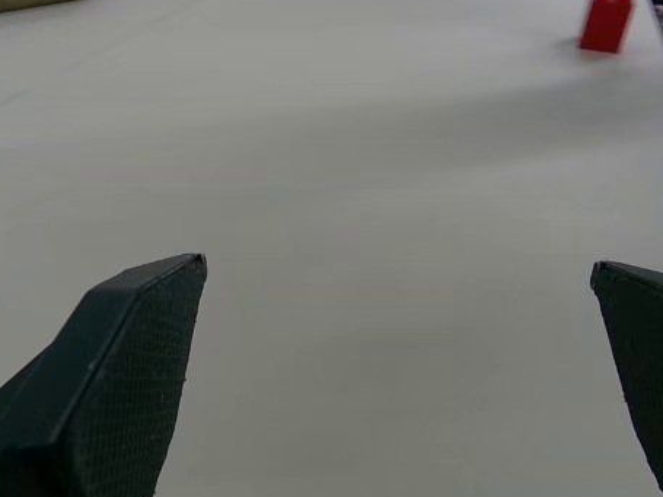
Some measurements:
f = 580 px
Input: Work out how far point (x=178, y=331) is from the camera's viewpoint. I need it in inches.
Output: 3.5 inches
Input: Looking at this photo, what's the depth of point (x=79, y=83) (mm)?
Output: 372 millimetres
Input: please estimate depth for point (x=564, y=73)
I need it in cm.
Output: 41.2 centimetres
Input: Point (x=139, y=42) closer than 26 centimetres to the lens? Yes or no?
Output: no
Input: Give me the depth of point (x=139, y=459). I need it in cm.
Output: 7.2 centimetres
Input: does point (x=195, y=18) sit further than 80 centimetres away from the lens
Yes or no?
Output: no
